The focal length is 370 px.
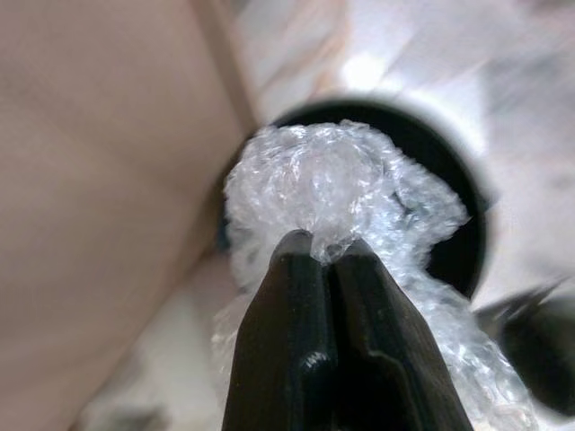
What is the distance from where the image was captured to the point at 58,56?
15.9 cm

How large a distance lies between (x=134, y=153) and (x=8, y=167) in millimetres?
86

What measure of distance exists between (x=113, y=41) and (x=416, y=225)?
0.550 feet

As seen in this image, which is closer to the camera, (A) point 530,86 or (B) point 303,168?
(B) point 303,168

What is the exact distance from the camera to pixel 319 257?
8.1cm

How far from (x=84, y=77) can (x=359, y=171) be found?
0.484 ft

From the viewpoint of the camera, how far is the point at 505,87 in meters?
0.763

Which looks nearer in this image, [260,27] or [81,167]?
[81,167]

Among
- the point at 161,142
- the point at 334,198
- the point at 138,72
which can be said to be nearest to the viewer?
the point at 334,198

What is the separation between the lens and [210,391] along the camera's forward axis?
736 millimetres

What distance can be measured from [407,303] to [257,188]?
7.1 centimetres

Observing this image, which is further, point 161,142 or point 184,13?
point 161,142

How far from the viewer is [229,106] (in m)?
0.328

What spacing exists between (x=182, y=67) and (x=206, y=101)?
0.171ft

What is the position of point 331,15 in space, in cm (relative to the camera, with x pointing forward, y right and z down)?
(79.7, 9.2, -43.6)

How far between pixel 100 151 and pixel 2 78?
0.248ft

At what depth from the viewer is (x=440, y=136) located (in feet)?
1.306

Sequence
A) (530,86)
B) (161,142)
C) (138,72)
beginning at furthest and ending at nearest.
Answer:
(530,86), (161,142), (138,72)

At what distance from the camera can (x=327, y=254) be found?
8.2cm

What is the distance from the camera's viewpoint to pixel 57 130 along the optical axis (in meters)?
0.183

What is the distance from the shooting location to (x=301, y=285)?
6.7 centimetres

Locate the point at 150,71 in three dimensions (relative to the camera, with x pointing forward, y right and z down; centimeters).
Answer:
(21.4, -8.2, -8.4)

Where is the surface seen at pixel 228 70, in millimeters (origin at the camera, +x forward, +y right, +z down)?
(287, -48, -113)
